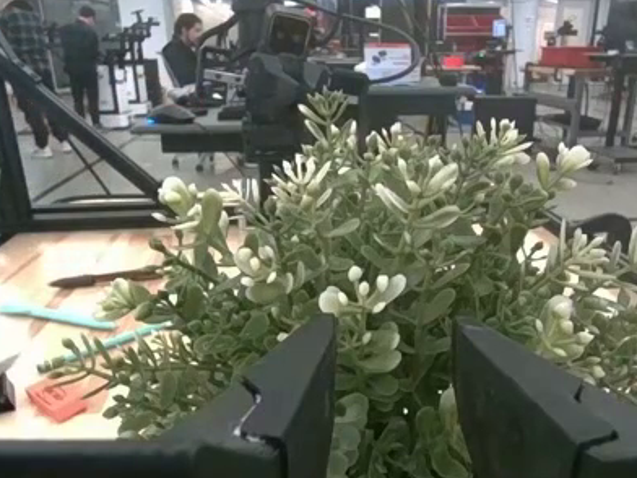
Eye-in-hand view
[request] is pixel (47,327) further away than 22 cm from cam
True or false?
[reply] True.
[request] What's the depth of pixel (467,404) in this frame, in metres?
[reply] 0.09 m.
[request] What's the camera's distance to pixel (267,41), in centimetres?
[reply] 57 cm.
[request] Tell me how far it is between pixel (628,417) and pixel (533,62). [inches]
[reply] 204 in.
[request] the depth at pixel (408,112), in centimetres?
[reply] 119 cm.
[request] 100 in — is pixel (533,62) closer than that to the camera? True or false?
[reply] False.
